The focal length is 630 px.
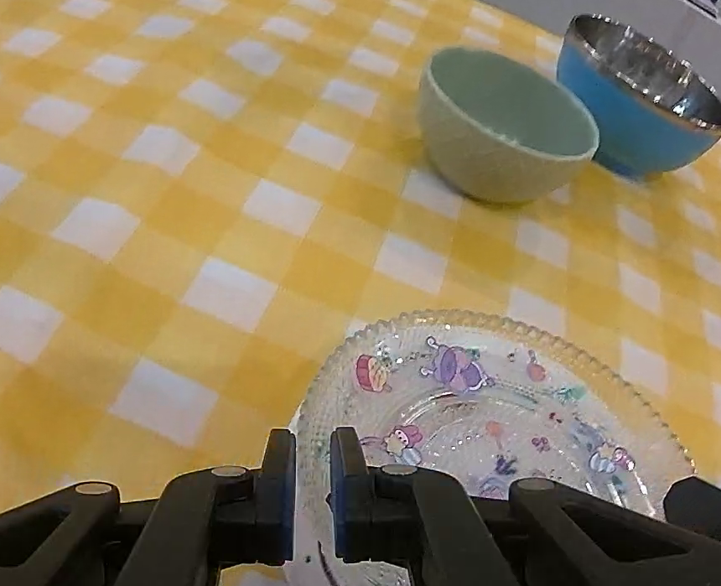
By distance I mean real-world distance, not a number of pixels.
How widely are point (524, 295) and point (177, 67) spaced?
0.217 metres

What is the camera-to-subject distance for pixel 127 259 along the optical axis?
0.748 feet

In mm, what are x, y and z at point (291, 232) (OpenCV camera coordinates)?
(-29, -25, 261)

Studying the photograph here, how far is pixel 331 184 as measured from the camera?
28.9cm

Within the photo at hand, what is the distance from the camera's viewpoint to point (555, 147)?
12.51 inches

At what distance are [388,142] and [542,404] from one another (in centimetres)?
17.3

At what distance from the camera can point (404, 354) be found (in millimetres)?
199

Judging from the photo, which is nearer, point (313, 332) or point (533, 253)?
point (313, 332)

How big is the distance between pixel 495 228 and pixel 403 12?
9.19 inches

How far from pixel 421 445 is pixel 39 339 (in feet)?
0.437

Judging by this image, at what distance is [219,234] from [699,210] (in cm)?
33.3

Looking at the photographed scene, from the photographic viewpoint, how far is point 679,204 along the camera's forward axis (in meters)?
0.388

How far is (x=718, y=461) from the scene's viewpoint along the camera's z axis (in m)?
0.252

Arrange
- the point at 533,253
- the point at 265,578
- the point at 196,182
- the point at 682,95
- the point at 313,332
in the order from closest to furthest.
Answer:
the point at 265,578 → the point at 313,332 → the point at 196,182 → the point at 533,253 → the point at 682,95

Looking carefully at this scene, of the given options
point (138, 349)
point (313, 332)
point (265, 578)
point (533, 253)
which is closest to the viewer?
point (265, 578)

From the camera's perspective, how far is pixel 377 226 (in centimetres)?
27.9

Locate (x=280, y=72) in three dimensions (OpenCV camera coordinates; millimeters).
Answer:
(-44, -126, 340)

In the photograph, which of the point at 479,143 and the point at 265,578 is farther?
the point at 479,143

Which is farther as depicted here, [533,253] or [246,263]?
[533,253]

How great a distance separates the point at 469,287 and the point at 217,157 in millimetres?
128

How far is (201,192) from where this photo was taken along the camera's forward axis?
0.261m

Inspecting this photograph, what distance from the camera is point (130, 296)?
0.219 m

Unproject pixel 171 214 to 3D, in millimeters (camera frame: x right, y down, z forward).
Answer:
(-78, -33, 248)
